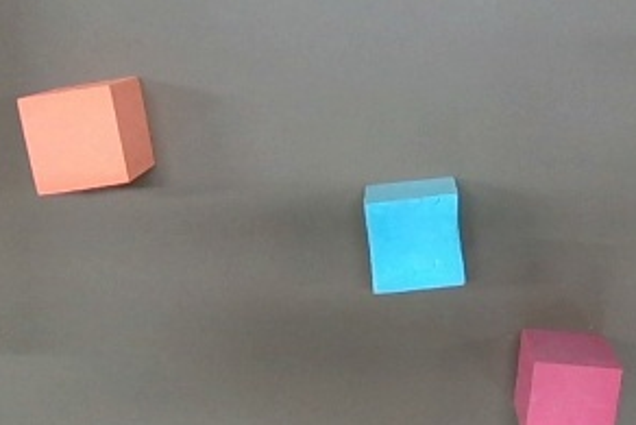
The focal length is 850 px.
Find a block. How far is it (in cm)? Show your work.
Location: (86, 134)
Opposite edges: (27, 147), (147, 126)
Size in pixels = sqrt((147 - 27)^2 + (147 - 126)^2) = 122 px
True size ≈ 7.7 cm
Distance from the camera = focal length * true size / size in pixels = 850 * 7.7 / 122 = 53.6 cm
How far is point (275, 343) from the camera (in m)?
0.613
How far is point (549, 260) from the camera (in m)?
0.597
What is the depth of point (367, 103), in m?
0.577
